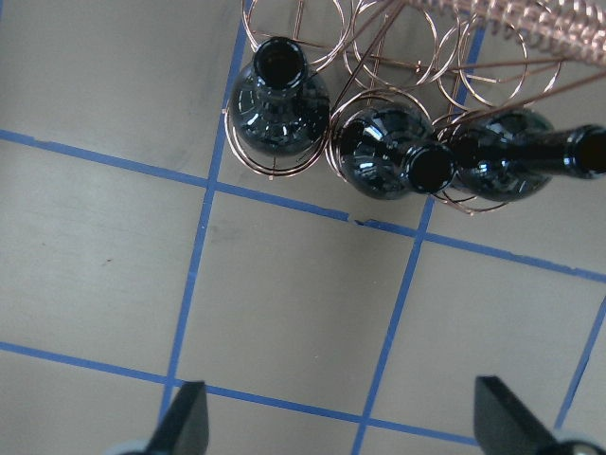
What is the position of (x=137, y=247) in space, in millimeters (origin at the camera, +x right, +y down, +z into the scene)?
(-189, 26, 483)

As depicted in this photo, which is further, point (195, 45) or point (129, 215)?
point (129, 215)

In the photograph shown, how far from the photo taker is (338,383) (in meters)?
0.521

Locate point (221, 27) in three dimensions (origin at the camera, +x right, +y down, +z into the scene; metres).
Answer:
(-0.089, -0.199, 0.443)

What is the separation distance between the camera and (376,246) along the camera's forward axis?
49.1 centimetres

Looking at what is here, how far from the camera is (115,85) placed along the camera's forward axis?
45.0cm

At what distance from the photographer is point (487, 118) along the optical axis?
0.316 meters

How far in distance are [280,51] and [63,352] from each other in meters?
0.461

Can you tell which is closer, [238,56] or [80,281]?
[238,56]

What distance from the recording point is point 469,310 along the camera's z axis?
0.508 m

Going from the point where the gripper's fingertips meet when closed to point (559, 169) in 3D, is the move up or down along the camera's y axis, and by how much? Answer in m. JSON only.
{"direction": "up", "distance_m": 0.091}

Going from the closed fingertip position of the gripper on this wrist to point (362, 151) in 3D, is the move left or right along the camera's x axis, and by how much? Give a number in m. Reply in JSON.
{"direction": "right", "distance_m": 0.027}

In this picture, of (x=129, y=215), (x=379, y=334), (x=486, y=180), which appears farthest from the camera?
(x=379, y=334)

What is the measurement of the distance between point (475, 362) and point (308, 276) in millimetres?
228

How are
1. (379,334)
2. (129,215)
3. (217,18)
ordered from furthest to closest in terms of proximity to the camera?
(379,334) → (129,215) → (217,18)

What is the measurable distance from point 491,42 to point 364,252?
0.258 meters

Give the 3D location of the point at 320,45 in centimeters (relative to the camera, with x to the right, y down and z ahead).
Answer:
(1.2, -18.4, 44.7)

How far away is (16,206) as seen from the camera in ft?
1.544

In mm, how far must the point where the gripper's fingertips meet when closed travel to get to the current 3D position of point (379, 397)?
402

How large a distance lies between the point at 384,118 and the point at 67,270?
0.389m

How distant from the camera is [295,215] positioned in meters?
0.481

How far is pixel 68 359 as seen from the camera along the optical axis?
506mm

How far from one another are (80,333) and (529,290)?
20.48 inches

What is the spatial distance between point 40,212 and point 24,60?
158 mm

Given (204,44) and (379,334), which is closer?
(204,44)

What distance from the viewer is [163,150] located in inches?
18.26

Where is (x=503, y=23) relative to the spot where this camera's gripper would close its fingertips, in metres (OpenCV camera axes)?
(0.074, -0.148, 0.032)
